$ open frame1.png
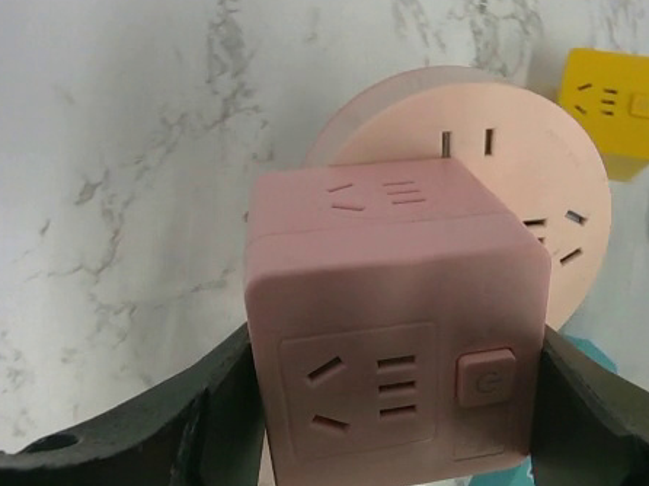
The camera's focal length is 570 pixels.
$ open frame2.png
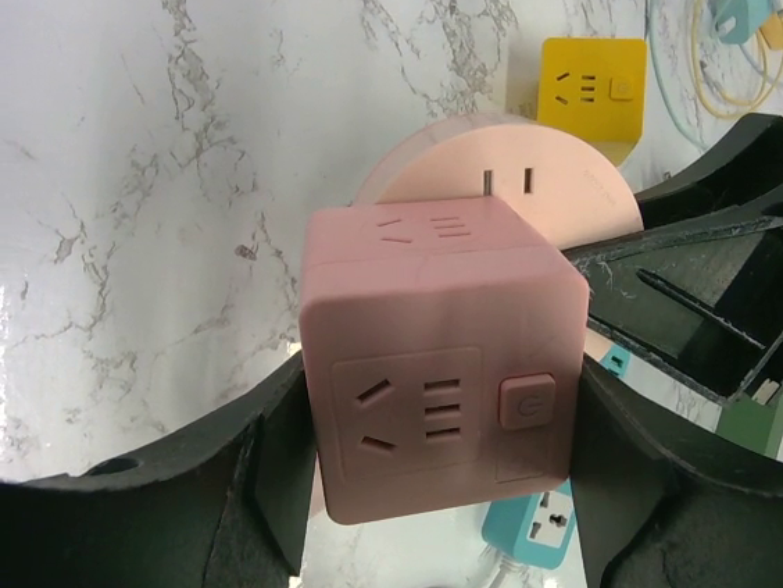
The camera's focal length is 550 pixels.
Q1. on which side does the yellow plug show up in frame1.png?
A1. right

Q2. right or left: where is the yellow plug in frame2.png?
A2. right

